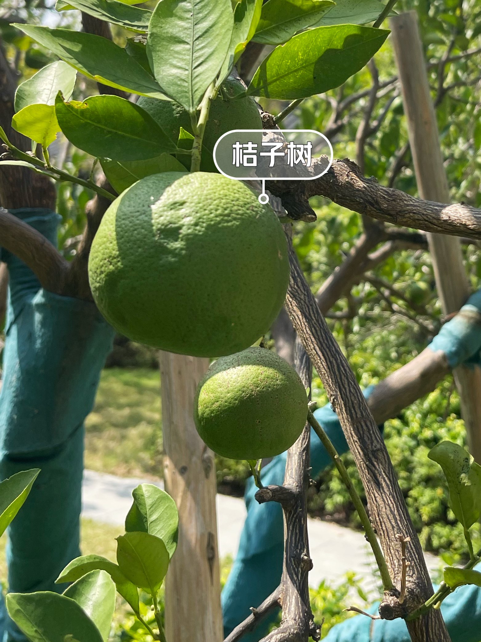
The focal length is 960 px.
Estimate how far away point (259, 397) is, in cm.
53.5
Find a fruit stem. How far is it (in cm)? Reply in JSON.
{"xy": [354, 501], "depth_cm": 55.8}
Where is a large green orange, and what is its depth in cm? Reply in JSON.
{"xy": [190, 264], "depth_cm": 40.4}
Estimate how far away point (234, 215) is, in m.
0.414
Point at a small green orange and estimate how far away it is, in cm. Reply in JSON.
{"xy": [250, 405], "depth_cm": 53.5}
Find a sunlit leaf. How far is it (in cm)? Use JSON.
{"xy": [316, 62], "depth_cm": 45.0}
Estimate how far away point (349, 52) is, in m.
0.444
